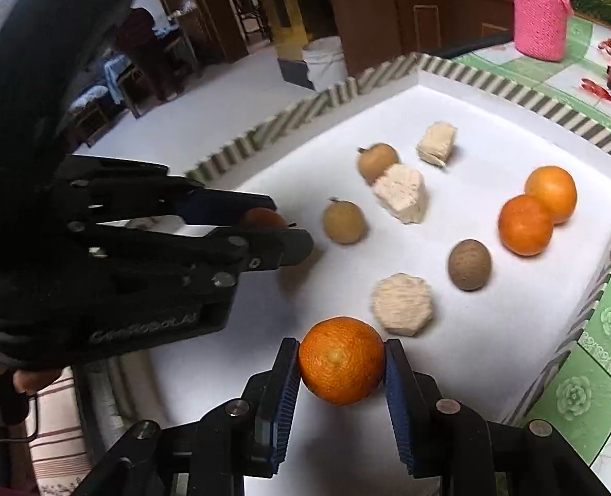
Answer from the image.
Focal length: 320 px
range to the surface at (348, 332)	0.11 meters
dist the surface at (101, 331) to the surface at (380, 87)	0.27 meters
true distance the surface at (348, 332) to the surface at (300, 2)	2.08 meters
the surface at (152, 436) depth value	0.06 meters
